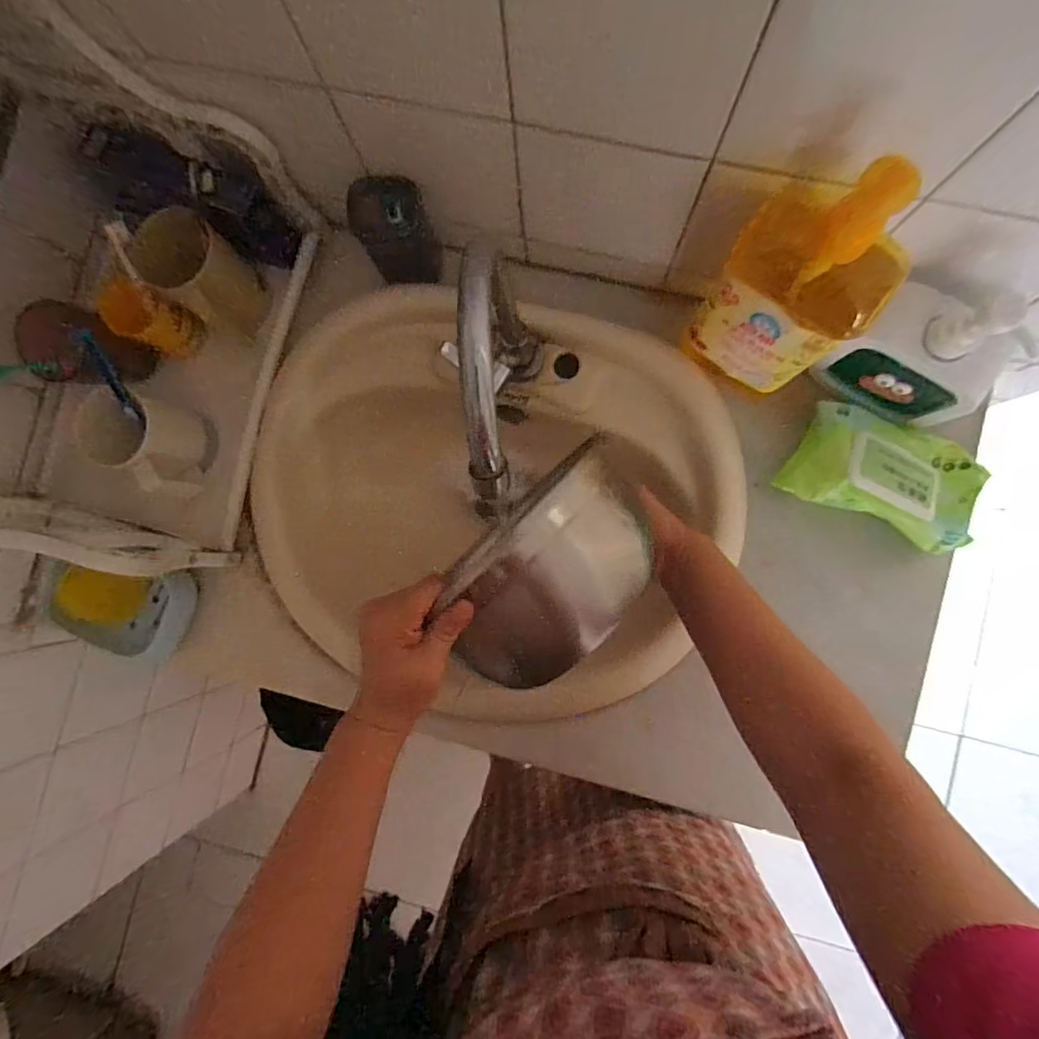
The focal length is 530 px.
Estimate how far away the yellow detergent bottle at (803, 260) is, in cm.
42.1
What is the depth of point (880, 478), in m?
0.490
